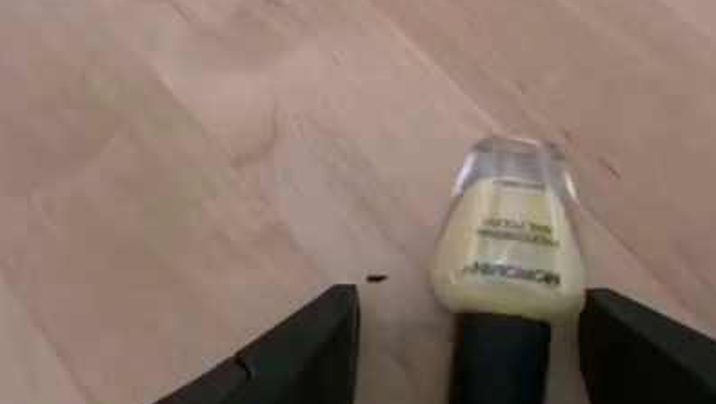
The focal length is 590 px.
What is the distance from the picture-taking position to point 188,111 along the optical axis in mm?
110

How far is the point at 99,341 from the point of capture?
10.0cm

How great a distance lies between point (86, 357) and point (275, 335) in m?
0.04

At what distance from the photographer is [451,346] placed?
0.10m

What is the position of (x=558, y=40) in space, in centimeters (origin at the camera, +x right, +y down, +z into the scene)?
(3.8, -3.1, 10.9)

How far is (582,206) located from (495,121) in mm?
22

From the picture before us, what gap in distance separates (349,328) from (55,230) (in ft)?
0.18

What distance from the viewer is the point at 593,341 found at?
94mm

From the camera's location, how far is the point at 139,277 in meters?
0.10

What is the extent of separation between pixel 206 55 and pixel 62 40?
0.089 feet

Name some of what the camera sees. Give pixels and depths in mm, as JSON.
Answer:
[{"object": "pale yellow nail polish bottle", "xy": [506, 250], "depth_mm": 92}]

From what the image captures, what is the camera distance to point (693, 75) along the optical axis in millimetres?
106

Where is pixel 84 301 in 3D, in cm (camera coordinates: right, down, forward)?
(-4.5, 1.7, 10.2)

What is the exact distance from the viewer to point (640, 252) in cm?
9.7

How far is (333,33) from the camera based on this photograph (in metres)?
0.11
